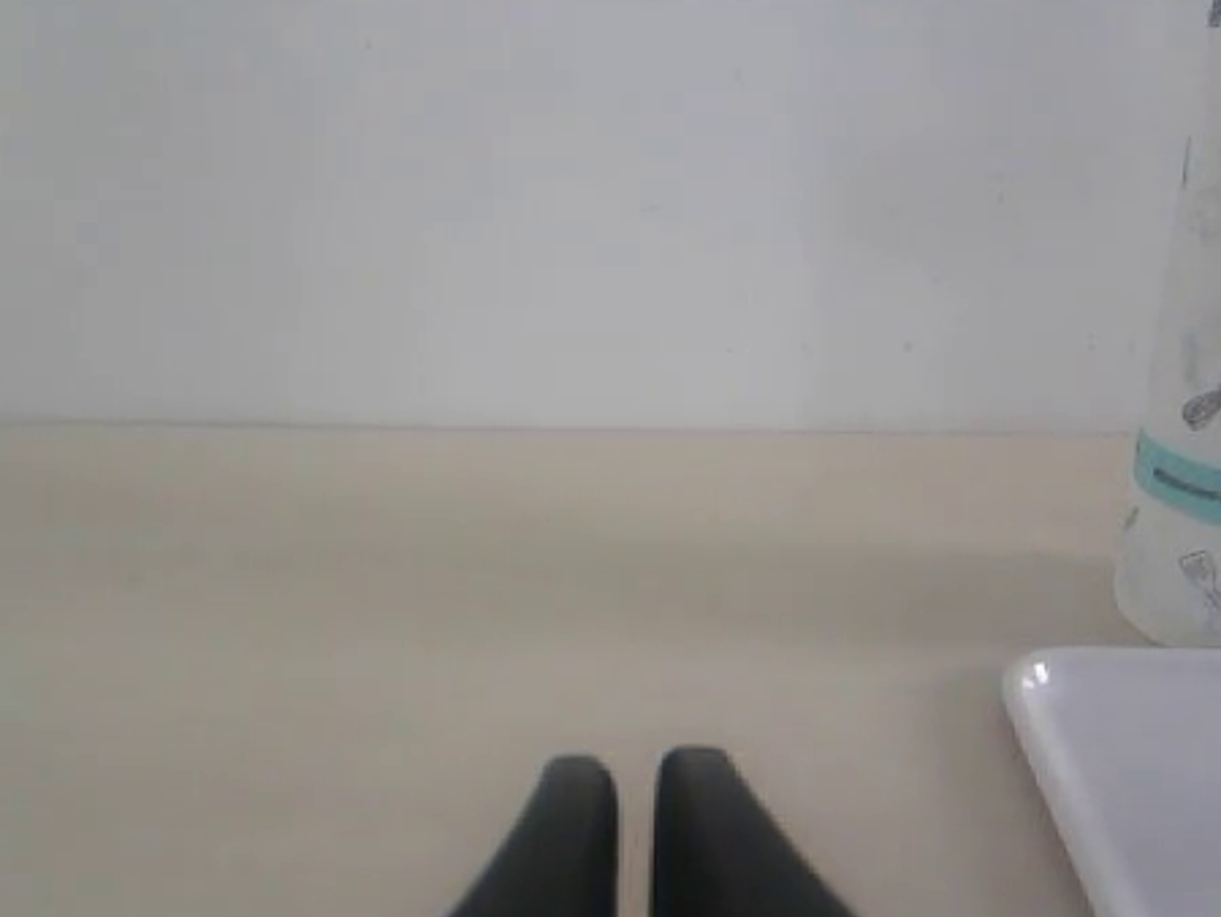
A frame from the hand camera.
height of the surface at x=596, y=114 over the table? 0.160 m
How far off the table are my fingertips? 0.192 m
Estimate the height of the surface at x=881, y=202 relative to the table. 0.120 m
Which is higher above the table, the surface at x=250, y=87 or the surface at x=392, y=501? the surface at x=250, y=87
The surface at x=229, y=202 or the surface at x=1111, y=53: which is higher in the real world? the surface at x=1111, y=53
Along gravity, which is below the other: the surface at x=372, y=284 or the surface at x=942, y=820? the surface at x=942, y=820
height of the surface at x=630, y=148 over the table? 0.145 m
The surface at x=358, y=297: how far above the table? 0.071 m
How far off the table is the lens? 0.277 m
